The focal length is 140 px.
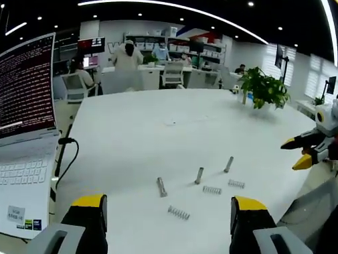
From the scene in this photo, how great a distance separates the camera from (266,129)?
705 millimetres

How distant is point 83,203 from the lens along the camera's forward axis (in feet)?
0.25

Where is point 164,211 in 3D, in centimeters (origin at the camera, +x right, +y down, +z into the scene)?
(-1.2, 19.5, 28.8)

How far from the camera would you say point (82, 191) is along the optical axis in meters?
0.30

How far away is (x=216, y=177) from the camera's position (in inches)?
15.20

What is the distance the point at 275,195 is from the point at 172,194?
324 mm

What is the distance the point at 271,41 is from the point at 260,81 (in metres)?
6.36

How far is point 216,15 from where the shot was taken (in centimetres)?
348.9

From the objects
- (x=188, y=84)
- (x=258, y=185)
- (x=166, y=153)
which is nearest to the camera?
(x=258, y=185)

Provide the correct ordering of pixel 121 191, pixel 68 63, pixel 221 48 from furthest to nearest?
pixel 221 48
pixel 68 63
pixel 121 191

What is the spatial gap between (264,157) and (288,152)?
19.9cm

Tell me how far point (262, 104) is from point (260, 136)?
30.5cm

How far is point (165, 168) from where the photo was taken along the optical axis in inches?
16.38

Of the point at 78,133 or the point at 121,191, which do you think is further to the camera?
the point at 78,133

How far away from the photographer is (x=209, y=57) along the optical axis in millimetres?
5980

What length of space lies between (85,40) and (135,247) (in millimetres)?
3606

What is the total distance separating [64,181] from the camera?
0.32 metres

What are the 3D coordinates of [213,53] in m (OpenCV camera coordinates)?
(2.080, -3.543, 5.889)

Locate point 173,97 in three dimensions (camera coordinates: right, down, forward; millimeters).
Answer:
(34, -219, 1039)

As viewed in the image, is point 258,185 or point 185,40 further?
point 185,40

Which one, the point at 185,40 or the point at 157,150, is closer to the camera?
the point at 157,150

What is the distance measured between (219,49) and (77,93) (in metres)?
6.41

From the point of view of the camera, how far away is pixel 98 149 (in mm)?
464
